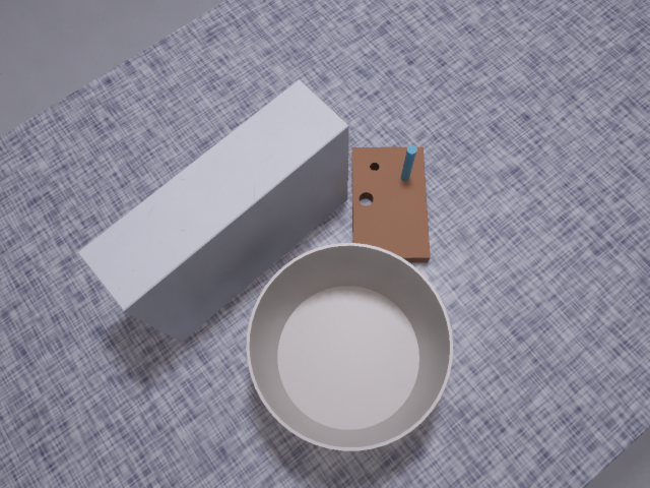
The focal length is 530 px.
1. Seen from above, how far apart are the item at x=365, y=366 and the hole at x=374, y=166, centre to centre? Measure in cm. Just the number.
17.4
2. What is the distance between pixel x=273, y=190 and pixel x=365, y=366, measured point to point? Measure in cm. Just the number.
17.6
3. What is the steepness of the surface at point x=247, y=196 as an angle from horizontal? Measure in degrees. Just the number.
0
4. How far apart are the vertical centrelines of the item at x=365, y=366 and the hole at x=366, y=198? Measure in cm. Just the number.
14.0
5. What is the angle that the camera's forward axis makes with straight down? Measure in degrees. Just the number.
19
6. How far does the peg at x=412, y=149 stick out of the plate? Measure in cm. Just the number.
5.3
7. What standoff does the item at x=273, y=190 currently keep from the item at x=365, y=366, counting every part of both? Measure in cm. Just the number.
3.3
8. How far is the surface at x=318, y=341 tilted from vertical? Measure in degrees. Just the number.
90
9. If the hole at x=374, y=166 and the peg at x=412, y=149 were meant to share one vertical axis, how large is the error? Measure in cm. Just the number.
3.0
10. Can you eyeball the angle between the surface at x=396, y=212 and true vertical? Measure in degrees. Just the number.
90
